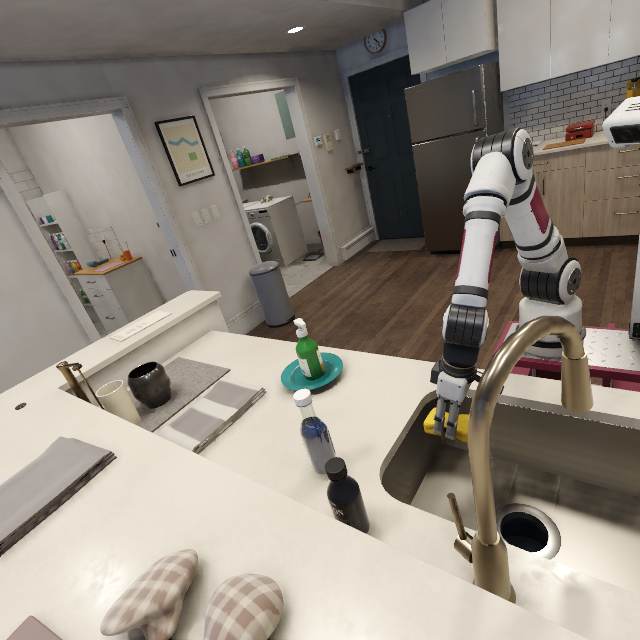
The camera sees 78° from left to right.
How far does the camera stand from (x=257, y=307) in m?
3.884

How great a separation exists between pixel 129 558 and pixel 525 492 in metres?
0.822

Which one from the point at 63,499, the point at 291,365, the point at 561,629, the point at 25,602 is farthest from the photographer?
the point at 291,365

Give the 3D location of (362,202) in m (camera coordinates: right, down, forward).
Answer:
(0.576, -1.592, 5.288)

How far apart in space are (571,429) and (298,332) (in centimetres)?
67.8

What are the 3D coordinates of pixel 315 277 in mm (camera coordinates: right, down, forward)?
(-55, -518, 4755)

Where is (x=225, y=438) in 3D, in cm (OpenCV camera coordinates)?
(-24.3, 30.5, 100.5)

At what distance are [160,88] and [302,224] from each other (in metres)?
3.355

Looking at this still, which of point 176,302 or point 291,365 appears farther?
point 176,302

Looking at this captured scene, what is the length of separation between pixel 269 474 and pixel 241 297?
300.0 centimetres

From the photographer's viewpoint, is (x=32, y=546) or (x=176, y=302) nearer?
(x=32, y=546)

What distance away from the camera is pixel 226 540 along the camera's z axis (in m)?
0.579

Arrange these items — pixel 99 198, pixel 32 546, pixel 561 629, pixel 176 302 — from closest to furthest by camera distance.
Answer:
pixel 561 629, pixel 32 546, pixel 176 302, pixel 99 198

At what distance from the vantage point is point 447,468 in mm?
1009

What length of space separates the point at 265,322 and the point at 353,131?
2.777 metres

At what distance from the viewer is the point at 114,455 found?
0.824 m

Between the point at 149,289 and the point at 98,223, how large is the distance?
0.976 m

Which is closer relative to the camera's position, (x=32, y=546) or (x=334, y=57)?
(x=32, y=546)

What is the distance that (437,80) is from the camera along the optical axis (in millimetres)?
3500

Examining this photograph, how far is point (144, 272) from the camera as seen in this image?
166.05 inches

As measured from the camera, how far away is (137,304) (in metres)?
4.183

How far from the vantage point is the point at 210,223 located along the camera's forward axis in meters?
3.398

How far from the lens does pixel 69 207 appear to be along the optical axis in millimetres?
4507
